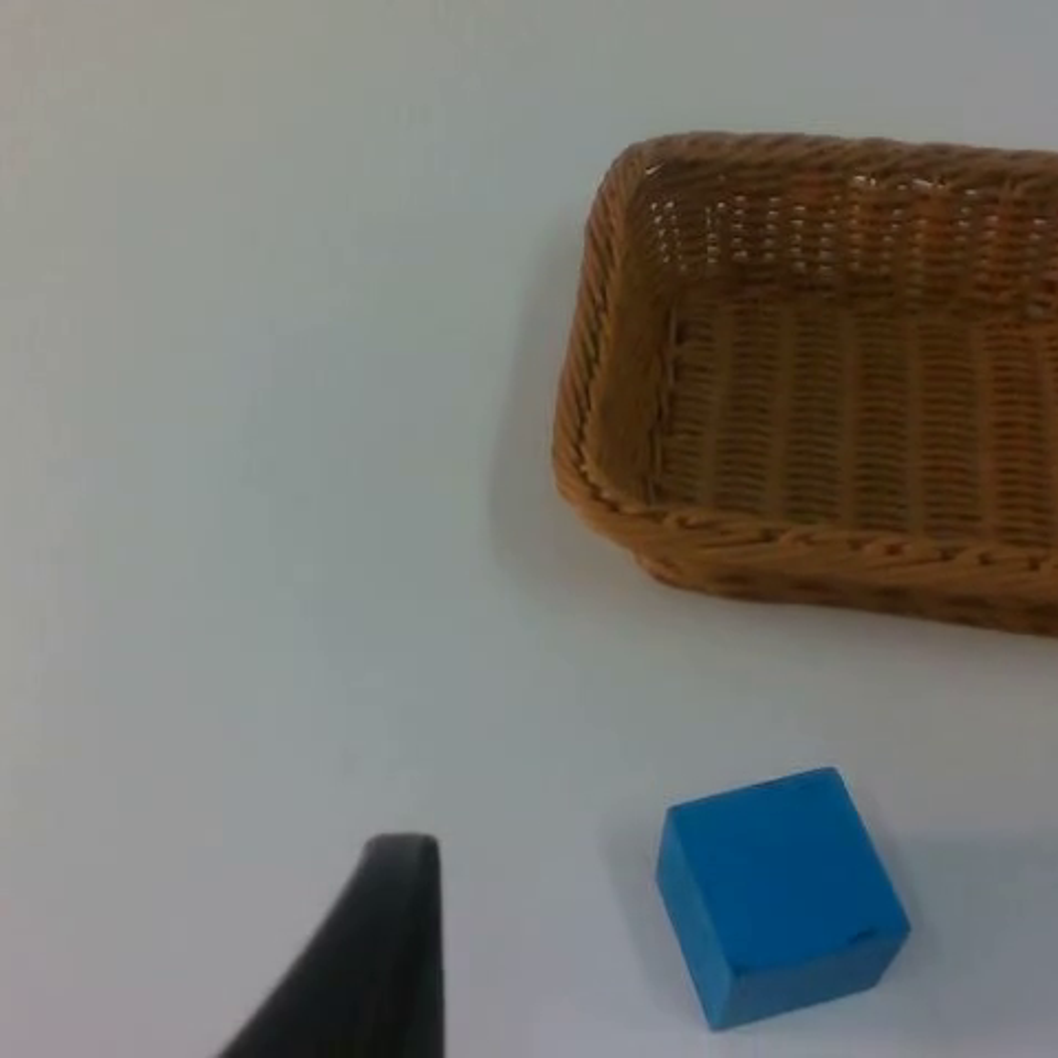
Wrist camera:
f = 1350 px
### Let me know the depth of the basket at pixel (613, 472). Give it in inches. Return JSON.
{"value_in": 17.4}

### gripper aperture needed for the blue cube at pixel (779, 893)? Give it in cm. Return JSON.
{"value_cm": 6.2}

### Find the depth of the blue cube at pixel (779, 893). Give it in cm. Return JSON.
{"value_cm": 35.8}

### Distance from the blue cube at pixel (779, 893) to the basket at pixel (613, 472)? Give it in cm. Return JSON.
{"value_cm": 14.7}

